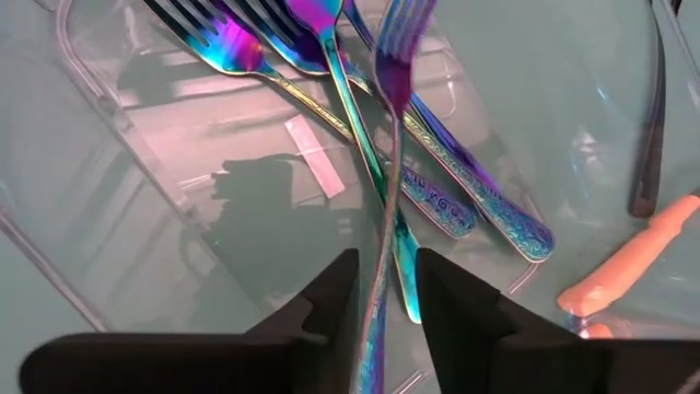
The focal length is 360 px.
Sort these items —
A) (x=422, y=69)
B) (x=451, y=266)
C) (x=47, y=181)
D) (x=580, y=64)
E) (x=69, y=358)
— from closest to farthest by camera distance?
(x=69, y=358), (x=451, y=266), (x=47, y=181), (x=422, y=69), (x=580, y=64)

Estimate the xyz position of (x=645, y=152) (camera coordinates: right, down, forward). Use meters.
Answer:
(0.185, -0.030, 0.221)

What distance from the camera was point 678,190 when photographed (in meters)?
0.231

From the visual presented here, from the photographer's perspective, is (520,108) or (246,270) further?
(520,108)

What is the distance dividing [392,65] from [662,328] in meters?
0.251

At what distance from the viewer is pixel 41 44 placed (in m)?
0.131

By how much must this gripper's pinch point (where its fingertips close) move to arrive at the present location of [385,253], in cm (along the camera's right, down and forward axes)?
(0.4, 0.4, 4.9)

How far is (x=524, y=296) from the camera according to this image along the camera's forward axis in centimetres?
19.9

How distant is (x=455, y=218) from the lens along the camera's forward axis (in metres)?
0.174

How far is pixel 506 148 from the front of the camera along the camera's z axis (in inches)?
7.56

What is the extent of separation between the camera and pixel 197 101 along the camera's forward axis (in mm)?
147

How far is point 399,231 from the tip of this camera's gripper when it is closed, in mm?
54

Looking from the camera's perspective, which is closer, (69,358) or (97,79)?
(69,358)

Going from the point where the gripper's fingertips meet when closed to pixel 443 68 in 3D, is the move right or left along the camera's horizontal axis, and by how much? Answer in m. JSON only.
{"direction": "right", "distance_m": 0.036}

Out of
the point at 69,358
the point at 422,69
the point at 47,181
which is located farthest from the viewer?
the point at 422,69

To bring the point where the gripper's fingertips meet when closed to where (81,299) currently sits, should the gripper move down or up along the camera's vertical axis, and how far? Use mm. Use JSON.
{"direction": "down", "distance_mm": 20}

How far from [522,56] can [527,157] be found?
0.055 m

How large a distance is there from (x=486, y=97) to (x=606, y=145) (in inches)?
3.51

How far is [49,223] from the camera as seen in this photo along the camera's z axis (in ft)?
0.441

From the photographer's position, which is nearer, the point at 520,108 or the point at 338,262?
the point at 338,262

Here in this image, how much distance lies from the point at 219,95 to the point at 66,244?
0.274 ft

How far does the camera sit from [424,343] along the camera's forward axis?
18.3cm

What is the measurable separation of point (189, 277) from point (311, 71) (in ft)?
0.336

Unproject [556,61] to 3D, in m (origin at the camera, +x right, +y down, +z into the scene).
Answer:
(0.115, -0.079, 0.199)

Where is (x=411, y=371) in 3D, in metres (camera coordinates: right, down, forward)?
(0.030, 0.088, 0.181)

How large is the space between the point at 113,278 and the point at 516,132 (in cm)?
20.5

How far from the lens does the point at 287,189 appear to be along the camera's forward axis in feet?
0.522
